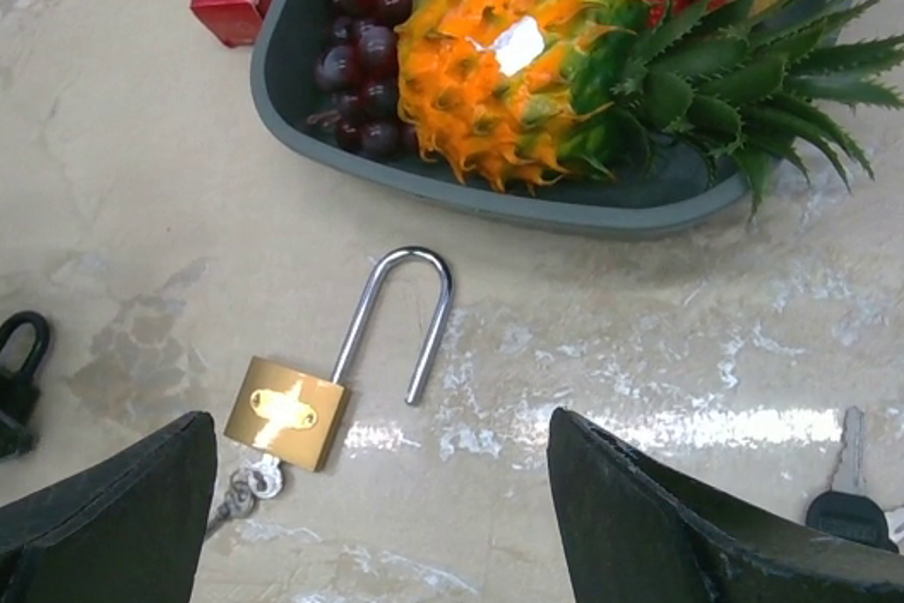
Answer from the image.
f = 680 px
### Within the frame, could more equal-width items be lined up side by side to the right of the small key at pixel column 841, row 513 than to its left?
No.

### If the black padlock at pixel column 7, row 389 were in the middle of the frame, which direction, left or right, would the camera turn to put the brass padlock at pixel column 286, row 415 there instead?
Right.

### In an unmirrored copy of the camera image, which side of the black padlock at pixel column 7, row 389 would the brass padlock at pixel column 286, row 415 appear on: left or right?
Right.

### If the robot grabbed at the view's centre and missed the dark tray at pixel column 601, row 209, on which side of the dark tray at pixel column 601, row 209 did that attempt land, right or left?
Left.

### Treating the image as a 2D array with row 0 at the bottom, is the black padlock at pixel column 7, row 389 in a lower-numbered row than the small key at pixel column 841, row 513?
No.

